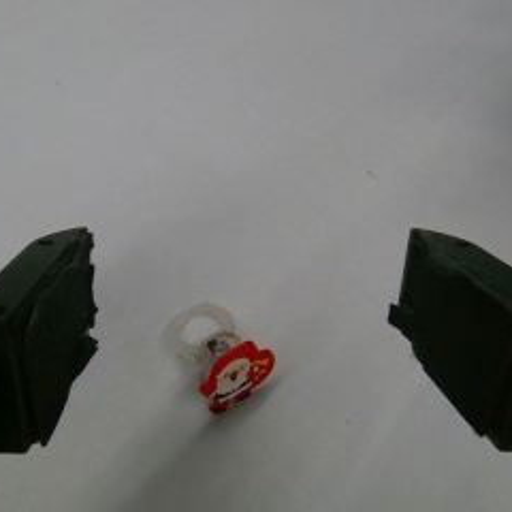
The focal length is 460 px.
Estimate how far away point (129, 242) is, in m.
0.171
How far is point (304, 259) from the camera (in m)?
0.177
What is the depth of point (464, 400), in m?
0.083
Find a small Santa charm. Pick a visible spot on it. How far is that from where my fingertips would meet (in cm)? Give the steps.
Where the fingertips would meet: at (257, 287), depth ≈ 11.4 cm
Small Santa charm: at (235, 363), depth ≈ 12.9 cm
Ahead = object depth − fingertip depth = 12.9 − 11.4 = 1.5 cm
Right of the fingertips ≈ -0.5 cm
Down from the fingertips ≈ 2.2 cm
Straight-line distance = √(ahead² + right² + down²) = √(1.5² + (-0.5)² + 2.2²) = 2.7 cm
